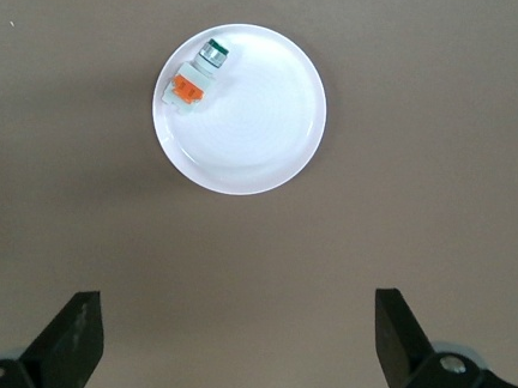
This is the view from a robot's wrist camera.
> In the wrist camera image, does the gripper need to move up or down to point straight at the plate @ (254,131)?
Up.
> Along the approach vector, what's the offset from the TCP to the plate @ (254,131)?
~0.355 m.
